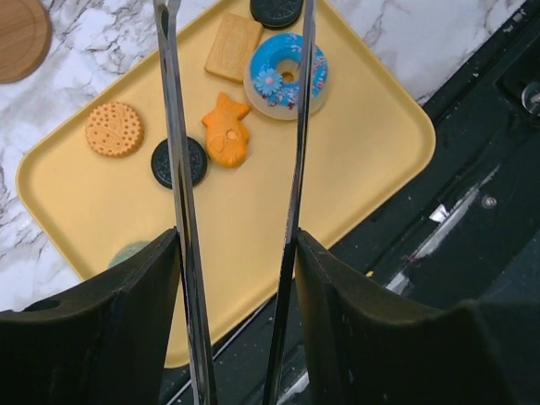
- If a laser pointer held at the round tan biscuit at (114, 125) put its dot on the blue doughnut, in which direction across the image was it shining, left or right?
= right
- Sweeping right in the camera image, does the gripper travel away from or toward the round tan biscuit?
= away from
